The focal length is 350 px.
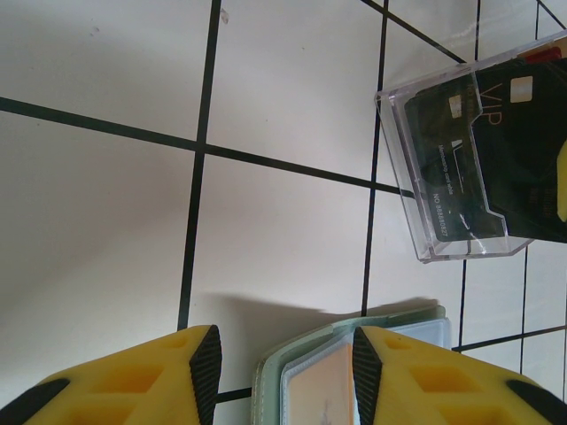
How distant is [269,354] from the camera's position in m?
0.155

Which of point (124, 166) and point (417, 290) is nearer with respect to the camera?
point (124, 166)

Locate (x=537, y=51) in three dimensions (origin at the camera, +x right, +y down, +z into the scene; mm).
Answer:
(139, -88, 188)

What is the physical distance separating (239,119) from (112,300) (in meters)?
0.085

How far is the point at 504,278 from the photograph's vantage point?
280mm

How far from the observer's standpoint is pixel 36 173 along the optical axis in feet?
0.354

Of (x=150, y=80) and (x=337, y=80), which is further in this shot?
(x=337, y=80)

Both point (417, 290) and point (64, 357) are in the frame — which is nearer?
point (64, 357)

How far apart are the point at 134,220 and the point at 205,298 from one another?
4.1cm

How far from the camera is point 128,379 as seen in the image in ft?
0.235

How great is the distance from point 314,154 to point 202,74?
0.205ft

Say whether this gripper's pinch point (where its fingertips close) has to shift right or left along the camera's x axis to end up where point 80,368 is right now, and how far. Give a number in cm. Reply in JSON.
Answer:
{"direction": "left", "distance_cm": 4.1}

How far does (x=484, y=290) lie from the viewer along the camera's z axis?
261 mm

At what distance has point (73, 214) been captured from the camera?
113mm

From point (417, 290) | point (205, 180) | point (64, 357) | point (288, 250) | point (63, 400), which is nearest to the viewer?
point (63, 400)

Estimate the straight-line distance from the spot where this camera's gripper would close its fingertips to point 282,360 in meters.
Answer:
0.069

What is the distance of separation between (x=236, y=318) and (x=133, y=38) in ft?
0.373

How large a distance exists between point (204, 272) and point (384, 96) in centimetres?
13.9

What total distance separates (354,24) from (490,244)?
0.462 ft

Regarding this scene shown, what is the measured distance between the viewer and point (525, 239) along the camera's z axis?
18.3cm

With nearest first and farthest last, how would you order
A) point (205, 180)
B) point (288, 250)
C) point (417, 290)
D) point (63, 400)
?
point (63, 400) < point (205, 180) < point (288, 250) < point (417, 290)

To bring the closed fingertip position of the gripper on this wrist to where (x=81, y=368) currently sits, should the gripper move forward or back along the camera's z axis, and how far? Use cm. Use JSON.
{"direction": "back", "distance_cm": 2.5}

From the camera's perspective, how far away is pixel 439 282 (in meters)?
0.229

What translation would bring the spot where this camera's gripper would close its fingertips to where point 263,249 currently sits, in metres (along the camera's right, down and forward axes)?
(-0.009, -0.019, 0.060)

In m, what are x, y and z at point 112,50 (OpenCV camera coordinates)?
(-0.058, -0.057, 0.120)

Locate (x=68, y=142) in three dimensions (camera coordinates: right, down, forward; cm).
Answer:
(-6.9, -2.3, 11.3)

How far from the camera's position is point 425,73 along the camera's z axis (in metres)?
0.220
